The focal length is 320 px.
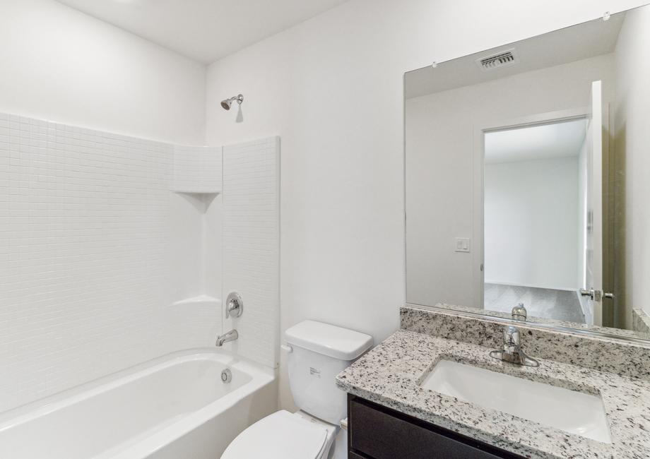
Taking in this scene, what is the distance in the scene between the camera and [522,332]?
3.91 feet

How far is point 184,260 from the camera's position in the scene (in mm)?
2232

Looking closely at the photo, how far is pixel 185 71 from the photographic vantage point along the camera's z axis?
7.42 feet

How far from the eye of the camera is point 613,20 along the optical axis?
107 cm

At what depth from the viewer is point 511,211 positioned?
126 cm

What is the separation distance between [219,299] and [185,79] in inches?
62.3

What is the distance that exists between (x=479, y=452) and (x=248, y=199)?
173cm

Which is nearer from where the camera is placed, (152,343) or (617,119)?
(617,119)

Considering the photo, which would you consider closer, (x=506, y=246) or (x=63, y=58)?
(x=506, y=246)

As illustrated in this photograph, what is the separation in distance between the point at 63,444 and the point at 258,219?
1505 mm

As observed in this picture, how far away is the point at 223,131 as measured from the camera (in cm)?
228

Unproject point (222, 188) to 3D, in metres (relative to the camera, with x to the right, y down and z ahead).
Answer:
(-0.72, -0.29, 2.22)

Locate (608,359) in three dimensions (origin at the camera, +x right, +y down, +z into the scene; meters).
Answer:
(0.93, 0.43, 1.05)

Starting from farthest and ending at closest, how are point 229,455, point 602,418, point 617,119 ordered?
1. point 229,455
2. point 617,119
3. point 602,418

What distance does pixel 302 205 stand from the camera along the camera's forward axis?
1.85 meters

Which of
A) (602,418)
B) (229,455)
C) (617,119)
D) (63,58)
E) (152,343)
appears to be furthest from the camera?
(152,343)

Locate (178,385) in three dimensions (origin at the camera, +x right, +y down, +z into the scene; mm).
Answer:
(-953, 1013, 2072)

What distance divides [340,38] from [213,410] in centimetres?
201

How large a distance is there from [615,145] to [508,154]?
32cm

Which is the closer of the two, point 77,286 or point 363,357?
point 363,357

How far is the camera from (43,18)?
5.30 feet

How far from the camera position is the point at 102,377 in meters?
1.84

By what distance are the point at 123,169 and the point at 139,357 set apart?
116cm
